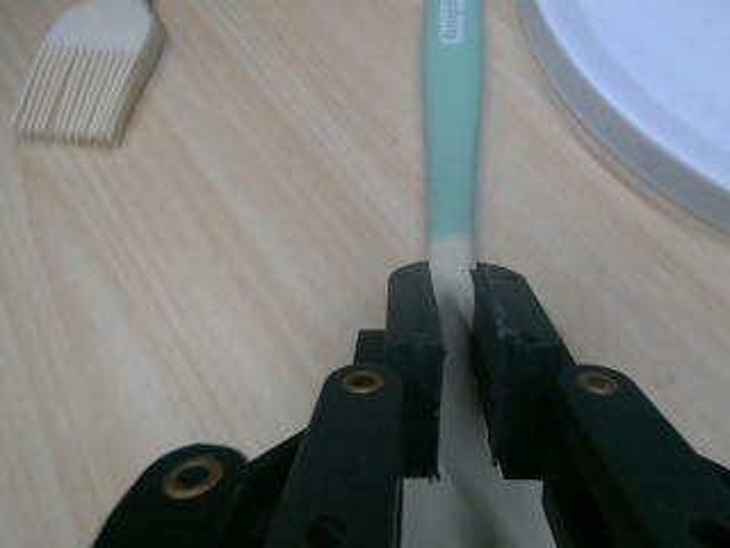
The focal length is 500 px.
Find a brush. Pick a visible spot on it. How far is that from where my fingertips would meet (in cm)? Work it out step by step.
Where the fingertips would meet: at (449, 302), depth ≈ 11.2 cm
Brush: at (99, 51), depth ≈ 14.6 cm
Ahead = object depth - fingertip depth = 14.6 - 11.2 = 3.4 cm
Right of the fingertips ≈ -10.1 cm
Down from the fingertips ≈ -7.2 cm
Straight-line distance = √(ahead² + right² + down²) = √(3.4² + (-10.1)² + (-7.2)²) = 12.9 cm
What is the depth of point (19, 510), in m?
0.105
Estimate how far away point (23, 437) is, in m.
0.111
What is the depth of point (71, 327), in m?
0.120
